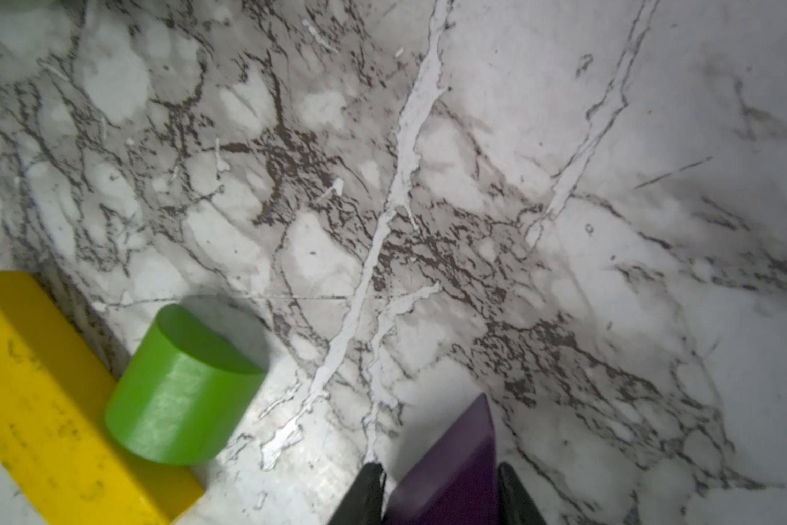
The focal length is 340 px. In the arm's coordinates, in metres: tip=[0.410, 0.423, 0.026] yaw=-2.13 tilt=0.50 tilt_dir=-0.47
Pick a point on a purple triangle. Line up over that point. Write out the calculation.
Purple triangle: pixel (452, 513)
Spot straight below the gripper: (441, 488)
Gap right in the image ≈ 0.003 m
Gap up in the image ≈ 0.006 m, after correcting for the viewing angle (in raw pixels, the point is below the landing spot)
Image right, in the arm's axes = (cos(yaw), sin(yaw)) = (cos(-2.13), sin(-2.13)) = (-0.531, -0.848)
Image up, in the arm's axes = (-sin(yaw), cos(yaw)) = (0.848, -0.531)
Move = gap right · image right + gap up · image up = 0.003 · (-0.531, -0.848) + 0.006 · (0.848, -0.531) = (0.003, -0.006) m
New position = tip + move = (0.410, 0.423) + (0.003, -0.006) = (0.413, 0.417) m
Length of the move = √(0.003² + (-0.006)²) = 0.007 m
Lined up before the move (within 0.02 m)? 0.007 < 0.02, so yes
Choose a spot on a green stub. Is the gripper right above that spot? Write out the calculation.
Green stub: pixel (182, 387)
Spot straight below the gripper: (441, 488)
Gap right in the image ≈ -0.069 m
Gap up in the image ≈ 0.027 m
Image right, in the arm's axes = (cos(yaw), sin(yaw)) = (cos(-2.13), sin(-2.13)) = (-0.531, -0.848)
Image up, in the arm's axes = (-sin(yaw), cos(yaw)) = (0.848, -0.531)
Move = gap right · image right + gap up · image up = -0.069 · (-0.531, -0.848) + 0.027 · (0.848, -0.531) = (0.060, 0.044) m
New position = tip + move = (0.410, 0.423) + (0.060, 0.044) = (0.470, 0.467) m
Length of the move = √(0.060² + 0.044²) = 0.074 m
Lined up (within 0.02 m)? 0.074 ≥ 0.02, so no
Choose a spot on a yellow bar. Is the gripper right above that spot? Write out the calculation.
Yellow bar: pixel (50, 408)
Spot straight below the gripper: (441, 488)
Gap right in the image ≈ -0.109 m
Gap up in the image ≈ 0.019 m
Image right, in the arm's axes = (cos(yaw), sin(yaw)) = (cos(-2.13), sin(-2.13)) = (-0.531, -0.848)
Image up, in the arm's axes = (-sin(yaw), cos(yaw)) = (0.848, -0.531)
Move = gap right · image right + gap up · image up = -0.109 · (-0.531, -0.848) + 0.019 · (0.848, -0.531) = (0.074, 0.082) m
New position = tip + move = (0.410, 0.423) + (0.074, 0.082) = (0.484, 0.505) m
Length of the move = √(0.074² + 0.082²) = 0.110 m
Lined up (within 0.02 m)? 0.110 ≥ 0.02, so no
